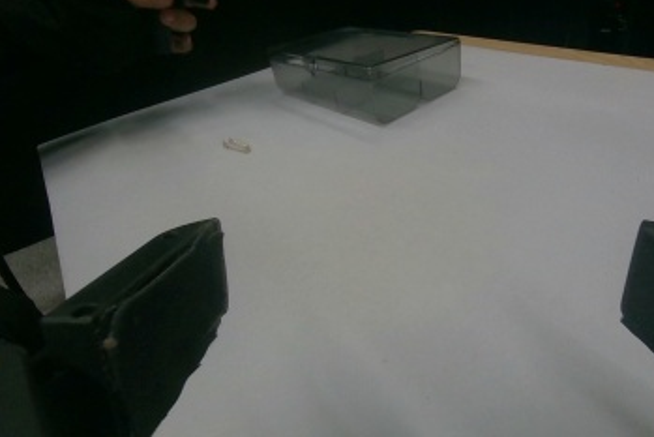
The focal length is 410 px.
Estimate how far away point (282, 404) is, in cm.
16.8
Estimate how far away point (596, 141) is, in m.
0.304
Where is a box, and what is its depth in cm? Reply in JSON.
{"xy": [366, 72], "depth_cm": 35.2}
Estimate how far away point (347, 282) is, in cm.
22.0
